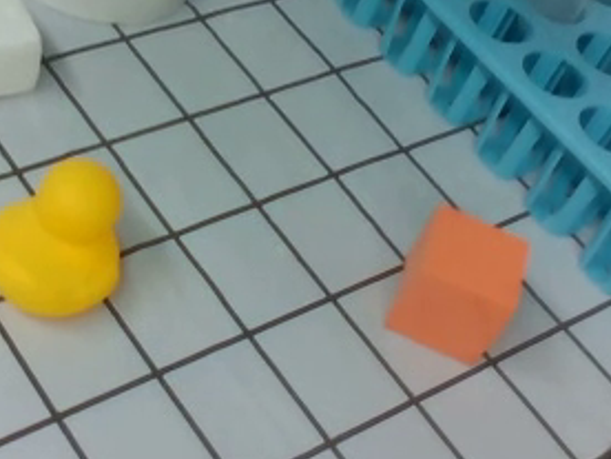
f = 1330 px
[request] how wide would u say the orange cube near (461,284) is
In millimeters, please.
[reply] about 39 millimeters
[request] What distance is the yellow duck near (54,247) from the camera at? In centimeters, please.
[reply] about 44.8 centimeters
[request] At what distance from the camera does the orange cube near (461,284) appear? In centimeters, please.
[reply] about 46.0 centimeters
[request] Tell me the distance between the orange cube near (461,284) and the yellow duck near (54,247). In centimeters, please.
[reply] about 14.0 centimeters
